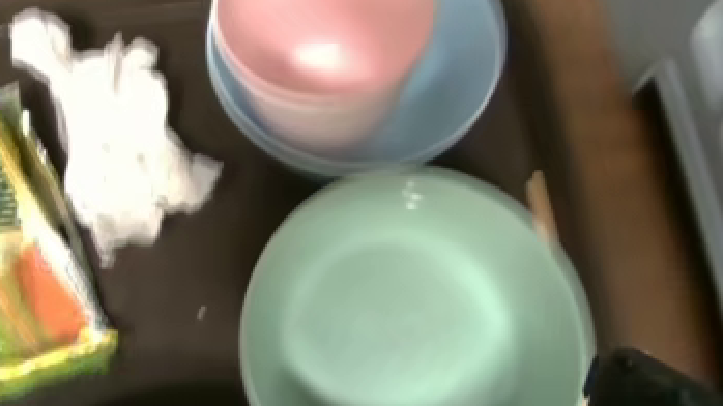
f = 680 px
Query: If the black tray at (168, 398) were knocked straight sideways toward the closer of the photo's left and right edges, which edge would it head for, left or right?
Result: Left
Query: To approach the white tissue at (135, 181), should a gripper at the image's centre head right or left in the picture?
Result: Left
